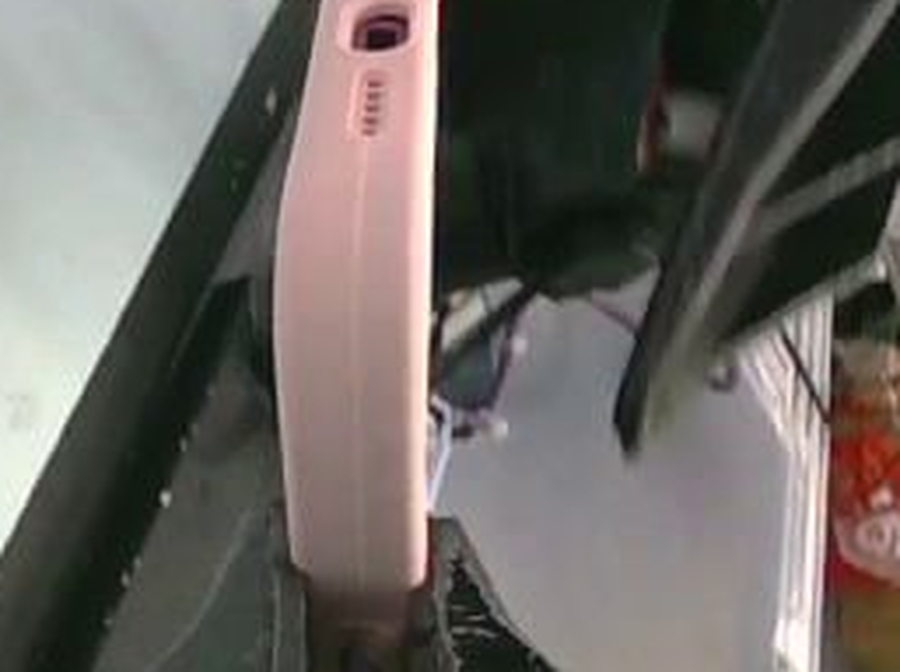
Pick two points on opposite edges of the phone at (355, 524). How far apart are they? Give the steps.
Actual span ≈ 1.1 cm
Edge pixels: (289, 523), (426, 526)
Span in pixels = sqrt((426 - 289)^2 + (526 - 523)^2) = 137 px
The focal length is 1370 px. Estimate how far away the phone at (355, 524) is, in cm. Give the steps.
Distance = focal length * actual span / span in pixels = 1370 * 1.1 / 137 = 11.0 cm
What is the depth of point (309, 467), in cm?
11.2
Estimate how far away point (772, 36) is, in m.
0.206
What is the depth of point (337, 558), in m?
0.115
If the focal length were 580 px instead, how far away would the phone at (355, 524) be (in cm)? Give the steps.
Distance = focal length * actual span / span in pixels = 580 * 1.1 / 137 = 4.7 cm
